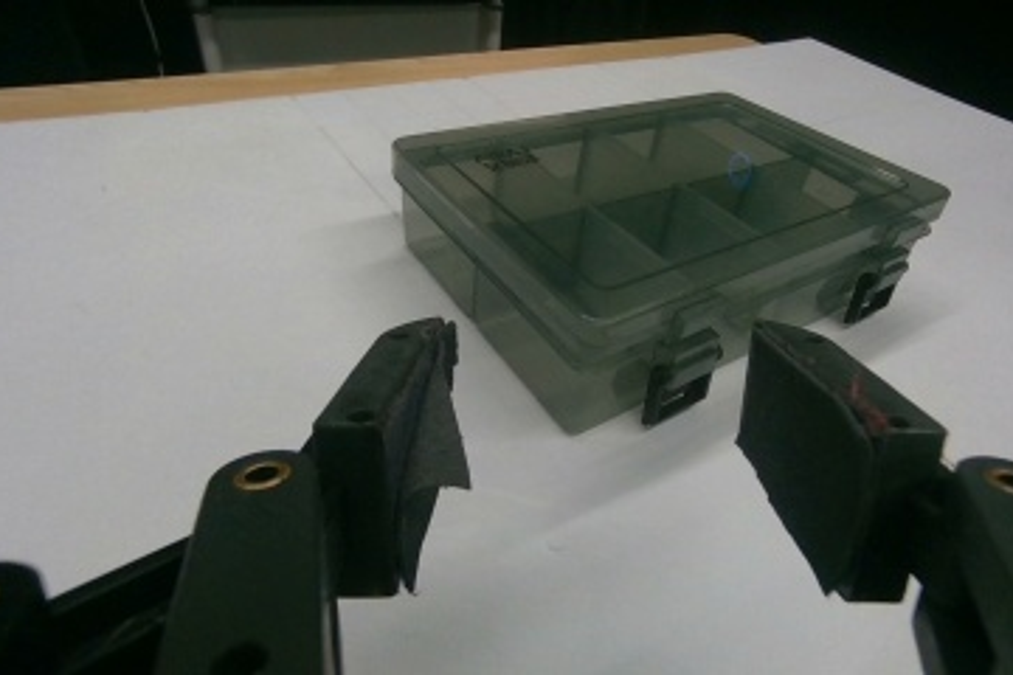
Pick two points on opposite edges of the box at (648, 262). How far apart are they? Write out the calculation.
True span ≈ 20.3 cm
Opposite edges: (448, 291), (930, 222)
Apparent span = √((930 − 448)² + (291 − 222)²) = 487 px
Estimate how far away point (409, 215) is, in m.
0.254
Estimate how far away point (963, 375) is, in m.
0.251
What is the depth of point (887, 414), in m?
0.071
